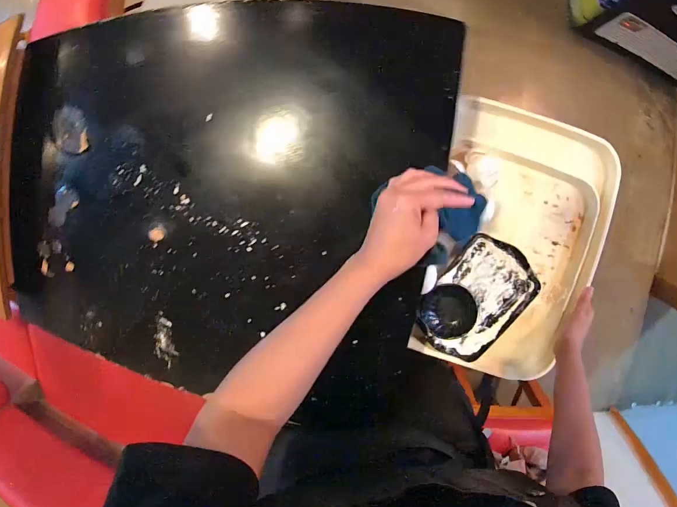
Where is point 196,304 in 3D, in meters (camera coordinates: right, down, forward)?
(-0.203, 0.072, 0.481)

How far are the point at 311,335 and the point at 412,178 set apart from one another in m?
0.186

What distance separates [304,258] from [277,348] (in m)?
0.151

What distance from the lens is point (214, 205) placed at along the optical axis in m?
0.441

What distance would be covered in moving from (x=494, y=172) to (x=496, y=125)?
7.1 cm

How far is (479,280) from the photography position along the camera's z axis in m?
0.527

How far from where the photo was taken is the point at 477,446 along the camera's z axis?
397 millimetres

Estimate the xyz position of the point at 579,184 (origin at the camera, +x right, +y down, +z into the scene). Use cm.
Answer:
(36.5, -10.7, 44.3)

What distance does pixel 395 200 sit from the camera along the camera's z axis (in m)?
0.335

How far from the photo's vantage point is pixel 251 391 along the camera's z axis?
30.1cm

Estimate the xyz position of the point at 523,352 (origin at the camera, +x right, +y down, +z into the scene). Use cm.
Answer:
(31.3, 16.4, 52.5)

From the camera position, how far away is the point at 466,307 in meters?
0.541

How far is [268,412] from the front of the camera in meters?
0.307

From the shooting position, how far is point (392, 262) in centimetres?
34.8

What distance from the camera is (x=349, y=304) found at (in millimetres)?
348
